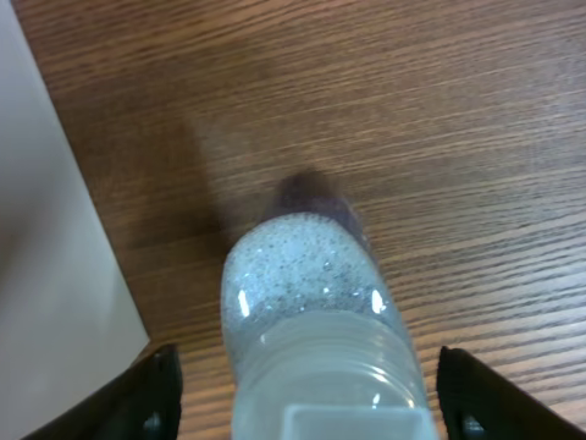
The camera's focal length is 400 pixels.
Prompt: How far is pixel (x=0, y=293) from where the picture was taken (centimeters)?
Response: Its depth is about 13.7 centimeters.

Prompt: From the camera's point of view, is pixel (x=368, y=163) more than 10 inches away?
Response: nope

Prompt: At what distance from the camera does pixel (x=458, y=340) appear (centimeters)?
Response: Close to 20.5 centimeters.

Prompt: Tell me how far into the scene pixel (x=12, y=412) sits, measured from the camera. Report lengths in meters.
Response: Roughly 0.130 meters.

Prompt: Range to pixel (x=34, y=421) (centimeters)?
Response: Roughly 13.7 centimeters from the viewpoint.

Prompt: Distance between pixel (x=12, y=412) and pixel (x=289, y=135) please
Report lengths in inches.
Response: It's about 5.7 inches.

